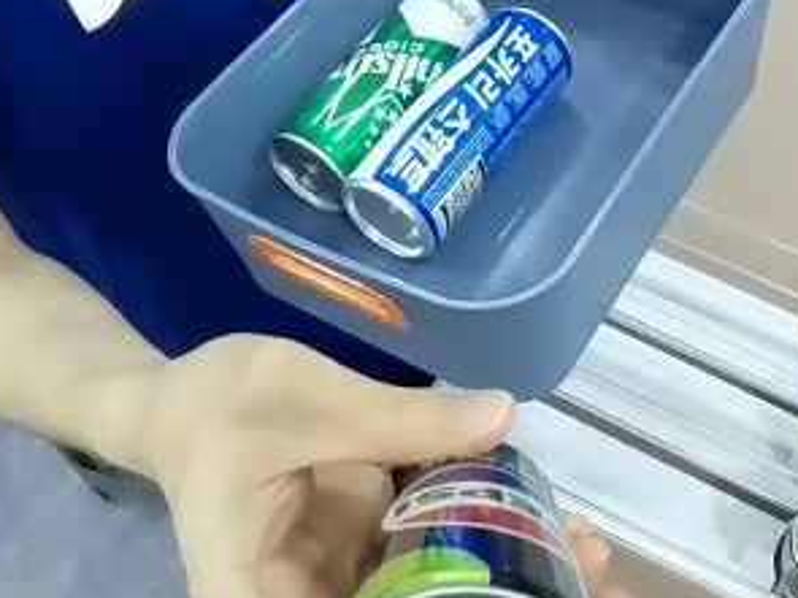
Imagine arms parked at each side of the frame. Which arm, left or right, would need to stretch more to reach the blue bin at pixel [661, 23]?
Left.
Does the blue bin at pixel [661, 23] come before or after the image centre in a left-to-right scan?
After.
